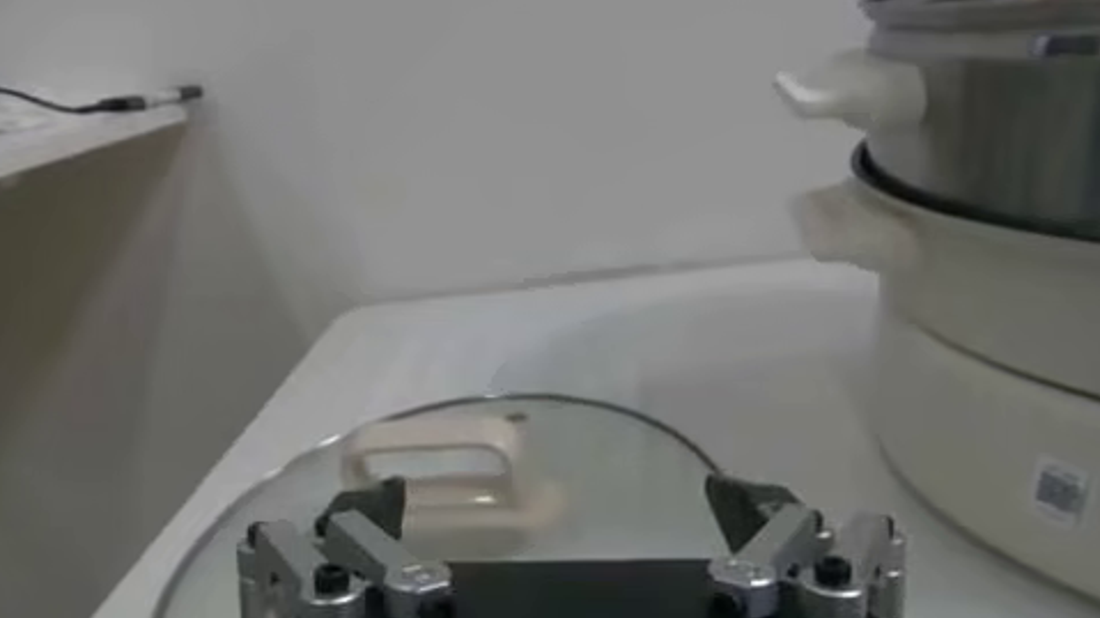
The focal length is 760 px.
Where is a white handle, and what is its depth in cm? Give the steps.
Location: (862, 90)
Edge pixels: (777, 90), (924, 90)
Size in the image = 924 - 777 = 147 px
Actual size ≈ 5.8 cm
Depth = focal length * actual size / size in the image = 760 * 5.8 / 147 = 30.0 cm
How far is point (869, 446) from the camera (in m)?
0.394
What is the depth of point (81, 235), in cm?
71.5
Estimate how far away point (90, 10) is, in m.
0.645
